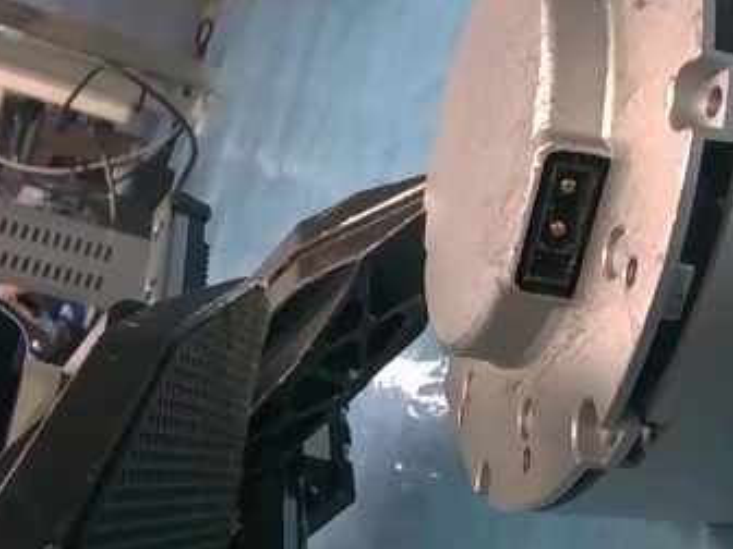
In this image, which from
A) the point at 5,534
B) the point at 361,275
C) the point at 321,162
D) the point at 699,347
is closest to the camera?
the point at 5,534

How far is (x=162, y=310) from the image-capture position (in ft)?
0.289

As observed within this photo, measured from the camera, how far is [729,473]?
94mm

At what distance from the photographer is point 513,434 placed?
10.8 centimetres

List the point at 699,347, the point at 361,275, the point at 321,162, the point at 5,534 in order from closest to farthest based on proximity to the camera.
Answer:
the point at 5,534
the point at 699,347
the point at 361,275
the point at 321,162

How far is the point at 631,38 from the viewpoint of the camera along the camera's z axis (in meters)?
0.087

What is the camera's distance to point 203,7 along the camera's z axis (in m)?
1.049

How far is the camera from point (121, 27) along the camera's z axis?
101.0 centimetres

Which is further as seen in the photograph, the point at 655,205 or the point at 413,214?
the point at 413,214

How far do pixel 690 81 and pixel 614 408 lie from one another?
1.29 inches

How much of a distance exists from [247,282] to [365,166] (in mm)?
251

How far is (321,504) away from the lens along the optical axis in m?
0.202

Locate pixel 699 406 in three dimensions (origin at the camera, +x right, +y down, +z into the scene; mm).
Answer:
(34, 14, 87)

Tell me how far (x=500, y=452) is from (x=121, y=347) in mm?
54

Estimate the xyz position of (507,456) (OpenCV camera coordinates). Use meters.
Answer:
(0.018, 0.023, 0.109)

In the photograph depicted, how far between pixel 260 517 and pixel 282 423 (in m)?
0.026

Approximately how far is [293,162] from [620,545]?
1.220ft

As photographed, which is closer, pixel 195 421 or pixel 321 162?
pixel 195 421

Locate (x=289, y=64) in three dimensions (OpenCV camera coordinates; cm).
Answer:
(-5.1, -14.1, 57.7)

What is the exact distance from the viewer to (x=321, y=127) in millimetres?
450

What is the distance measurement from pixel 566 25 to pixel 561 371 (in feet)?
0.126

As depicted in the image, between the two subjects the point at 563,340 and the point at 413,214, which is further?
the point at 413,214

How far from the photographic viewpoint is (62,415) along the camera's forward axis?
7.2cm
